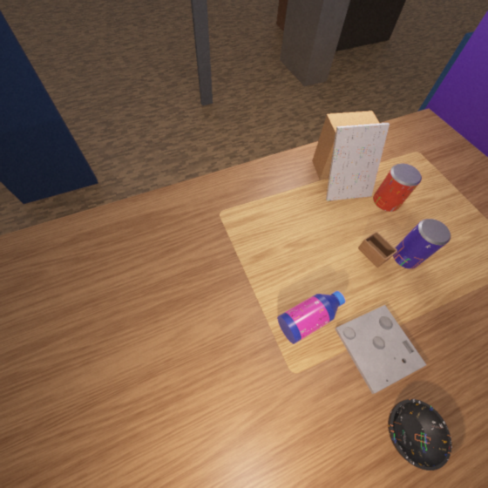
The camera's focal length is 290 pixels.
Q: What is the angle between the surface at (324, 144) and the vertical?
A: 0 degrees
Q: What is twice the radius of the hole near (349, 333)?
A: 1.0 inches
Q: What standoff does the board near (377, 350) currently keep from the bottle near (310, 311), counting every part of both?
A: 0.7 inches
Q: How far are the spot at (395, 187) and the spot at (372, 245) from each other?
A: 5.9 inches
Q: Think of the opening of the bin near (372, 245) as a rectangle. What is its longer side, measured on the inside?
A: 2.4 inches
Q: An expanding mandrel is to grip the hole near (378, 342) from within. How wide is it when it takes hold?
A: 1.0 inches
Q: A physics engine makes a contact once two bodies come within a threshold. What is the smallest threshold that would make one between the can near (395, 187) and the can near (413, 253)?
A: 4.0 inches
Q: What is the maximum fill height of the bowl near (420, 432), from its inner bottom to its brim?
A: 1.4 inches
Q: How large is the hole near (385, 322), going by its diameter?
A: 1.1 inches
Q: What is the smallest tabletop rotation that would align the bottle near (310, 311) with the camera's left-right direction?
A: 30 degrees
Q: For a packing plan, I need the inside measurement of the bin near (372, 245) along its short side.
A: 1.5 inches
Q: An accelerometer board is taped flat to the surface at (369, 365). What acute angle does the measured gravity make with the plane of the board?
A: 90 degrees
